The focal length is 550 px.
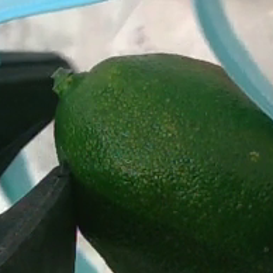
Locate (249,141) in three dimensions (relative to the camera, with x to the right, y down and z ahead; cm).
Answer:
(2.7, 0.1, 13.1)

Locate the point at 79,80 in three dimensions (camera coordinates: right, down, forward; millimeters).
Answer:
(-15, -15, 151)

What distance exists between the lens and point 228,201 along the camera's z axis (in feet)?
0.418

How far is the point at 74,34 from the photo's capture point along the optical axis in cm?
48.9

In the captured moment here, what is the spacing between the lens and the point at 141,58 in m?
0.148

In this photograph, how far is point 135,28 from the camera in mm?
439

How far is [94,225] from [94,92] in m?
0.033

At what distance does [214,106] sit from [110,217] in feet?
0.120

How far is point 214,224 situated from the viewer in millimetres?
128

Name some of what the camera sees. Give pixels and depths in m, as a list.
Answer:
- round dark-green toy fruit (180,178): 0.128 m

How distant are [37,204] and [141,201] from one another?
2.4 cm

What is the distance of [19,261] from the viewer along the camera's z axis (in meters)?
0.094

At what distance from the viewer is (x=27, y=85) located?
0.171 m

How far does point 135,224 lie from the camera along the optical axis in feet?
0.435
